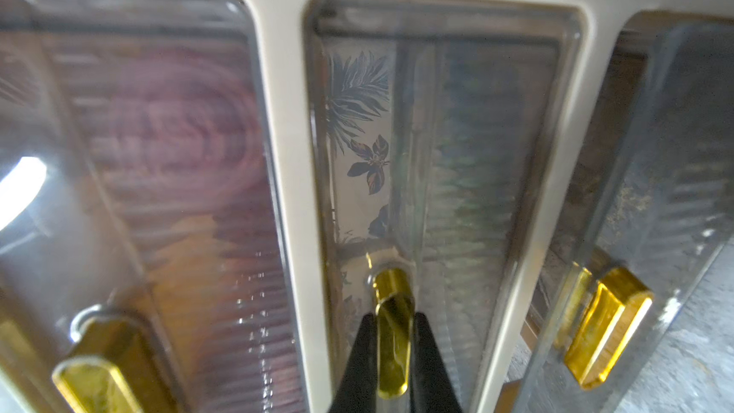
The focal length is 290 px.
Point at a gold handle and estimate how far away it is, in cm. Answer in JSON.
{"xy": [621, 303], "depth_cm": 10.1}
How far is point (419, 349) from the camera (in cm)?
7.6
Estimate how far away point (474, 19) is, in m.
0.063
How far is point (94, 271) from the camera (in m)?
0.067
